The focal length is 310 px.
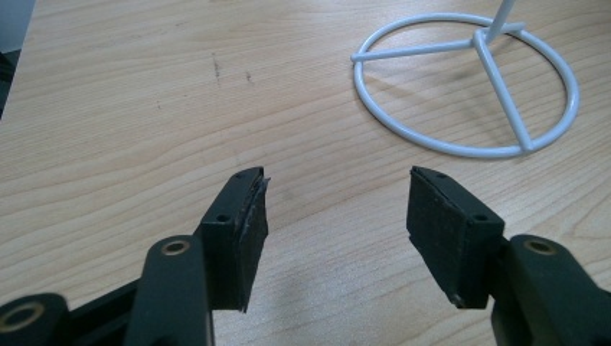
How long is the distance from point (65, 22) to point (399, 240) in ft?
1.10

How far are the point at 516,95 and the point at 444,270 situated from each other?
16.4cm

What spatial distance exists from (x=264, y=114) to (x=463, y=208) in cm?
14.7

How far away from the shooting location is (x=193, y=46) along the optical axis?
24.4 cm

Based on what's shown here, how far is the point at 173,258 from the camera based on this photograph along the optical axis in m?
0.06

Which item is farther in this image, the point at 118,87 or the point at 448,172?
the point at 118,87

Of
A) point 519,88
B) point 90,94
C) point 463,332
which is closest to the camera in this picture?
point 463,332

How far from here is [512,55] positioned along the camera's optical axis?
8.36 inches

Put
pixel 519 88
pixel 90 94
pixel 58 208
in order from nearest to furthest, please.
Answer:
pixel 58 208, pixel 519 88, pixel 90 94

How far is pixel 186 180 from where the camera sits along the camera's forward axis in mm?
174

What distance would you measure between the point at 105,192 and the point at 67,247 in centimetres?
3.3

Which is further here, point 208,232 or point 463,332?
point 463,332

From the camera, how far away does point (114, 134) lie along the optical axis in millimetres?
198

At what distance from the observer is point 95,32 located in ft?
0.87

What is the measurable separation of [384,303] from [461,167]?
8.4 centimetres

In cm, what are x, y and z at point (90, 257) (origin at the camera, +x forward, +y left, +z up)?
(15.3, 10.7, -4.2)

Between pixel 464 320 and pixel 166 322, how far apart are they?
12.2 cm

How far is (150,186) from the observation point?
174 mm

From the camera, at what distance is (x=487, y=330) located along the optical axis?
12.4 centimetres

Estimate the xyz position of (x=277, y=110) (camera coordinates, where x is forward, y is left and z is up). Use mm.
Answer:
(200, 18, 40)

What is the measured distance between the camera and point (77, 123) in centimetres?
20.7

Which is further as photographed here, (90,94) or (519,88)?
(90,94)

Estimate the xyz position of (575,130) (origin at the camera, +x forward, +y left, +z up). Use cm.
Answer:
(17.5, -15.2, 2.4)
